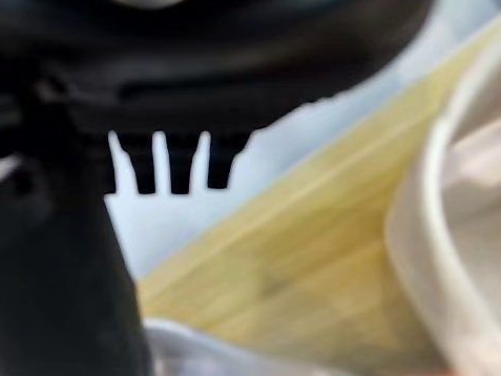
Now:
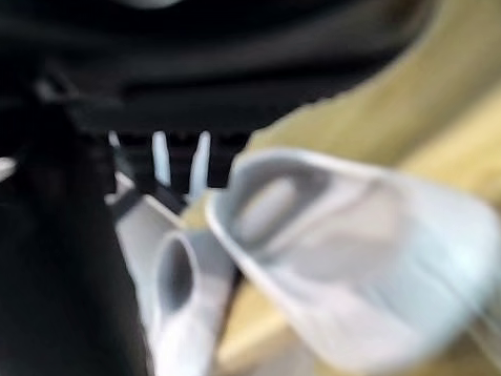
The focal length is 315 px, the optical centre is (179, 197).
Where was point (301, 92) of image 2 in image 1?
on the gripper
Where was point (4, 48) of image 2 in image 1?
on the gripper
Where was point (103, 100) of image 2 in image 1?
on the gripper
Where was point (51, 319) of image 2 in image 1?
on the gripper
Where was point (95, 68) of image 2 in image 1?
on the gripper
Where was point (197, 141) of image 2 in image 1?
on the gripper
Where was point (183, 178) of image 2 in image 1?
on the gripper
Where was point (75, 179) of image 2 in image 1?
on the gripper
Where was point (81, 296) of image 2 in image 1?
on the gripper
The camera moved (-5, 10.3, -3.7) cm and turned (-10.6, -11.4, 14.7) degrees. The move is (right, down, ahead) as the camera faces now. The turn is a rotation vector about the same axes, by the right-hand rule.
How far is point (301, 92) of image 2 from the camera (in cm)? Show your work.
In image 1: it moves with the camera, so can't triangulate
Estimated depth: about 6.0 cm
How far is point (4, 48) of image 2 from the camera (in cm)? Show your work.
In image 1: it moves with the camera, so can't triangulate
Estimated depth: about 4.7 cm
